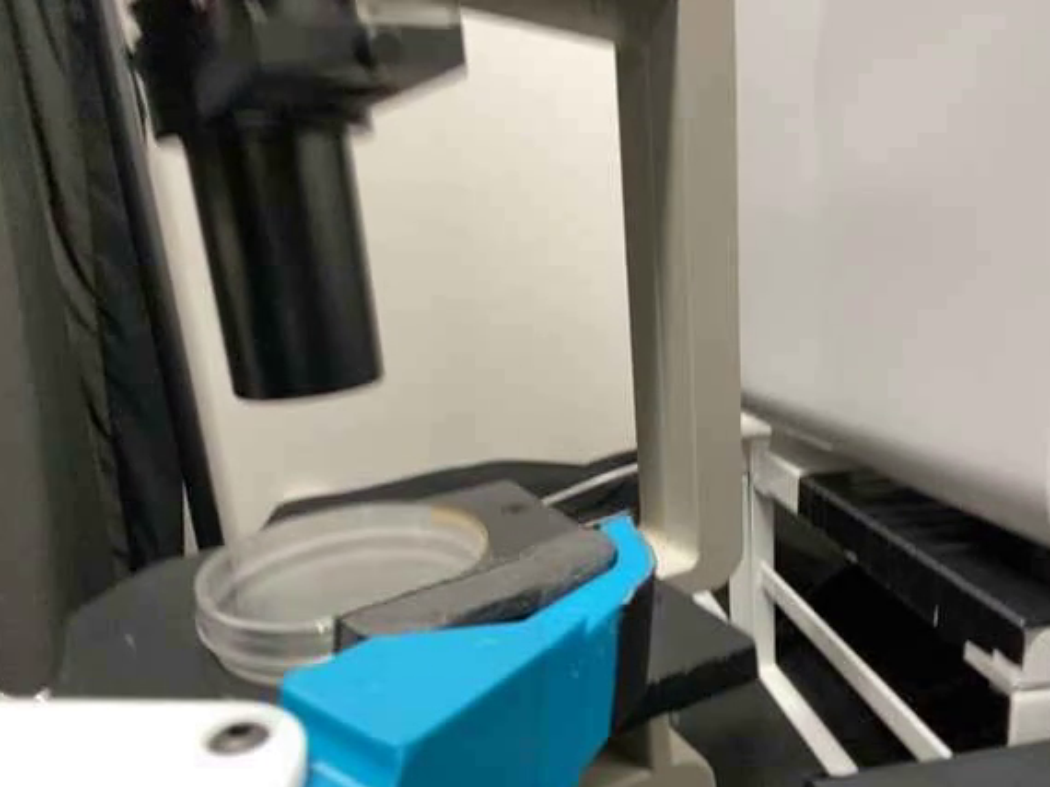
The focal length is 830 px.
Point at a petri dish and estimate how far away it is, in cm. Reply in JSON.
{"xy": [271, 590], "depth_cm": 26.2}
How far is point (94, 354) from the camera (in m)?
0.939
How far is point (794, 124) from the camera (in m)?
0.387
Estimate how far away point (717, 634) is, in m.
0.238
